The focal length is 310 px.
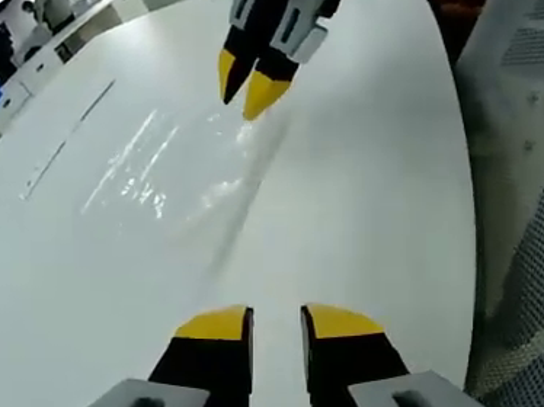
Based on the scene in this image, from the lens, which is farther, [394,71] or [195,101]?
[195,101]

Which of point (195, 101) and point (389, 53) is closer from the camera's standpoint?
point (389, 53)

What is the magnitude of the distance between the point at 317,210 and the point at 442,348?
5.15 inches

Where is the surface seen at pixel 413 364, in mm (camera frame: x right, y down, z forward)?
(79, 94, 145)

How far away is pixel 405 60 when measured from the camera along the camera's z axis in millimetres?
291

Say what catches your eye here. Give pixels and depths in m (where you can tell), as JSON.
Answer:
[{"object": "clear resealable bag", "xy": [154, 164]}, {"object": "white round table", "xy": [351, 194], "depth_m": 0.223}]

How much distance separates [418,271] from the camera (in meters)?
0.17

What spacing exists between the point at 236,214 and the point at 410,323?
6.01 inches

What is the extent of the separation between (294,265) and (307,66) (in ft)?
0.80

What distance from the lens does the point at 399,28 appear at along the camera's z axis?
0.33 meters

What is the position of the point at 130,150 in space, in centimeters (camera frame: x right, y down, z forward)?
(-17.6, -6.2, 35.0)

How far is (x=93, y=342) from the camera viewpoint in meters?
0.21

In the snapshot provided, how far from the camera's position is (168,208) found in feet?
0.90

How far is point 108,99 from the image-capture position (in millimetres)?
480

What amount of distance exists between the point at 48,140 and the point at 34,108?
395 mm

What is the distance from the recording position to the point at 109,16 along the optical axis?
2.38 metres

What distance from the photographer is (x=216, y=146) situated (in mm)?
301
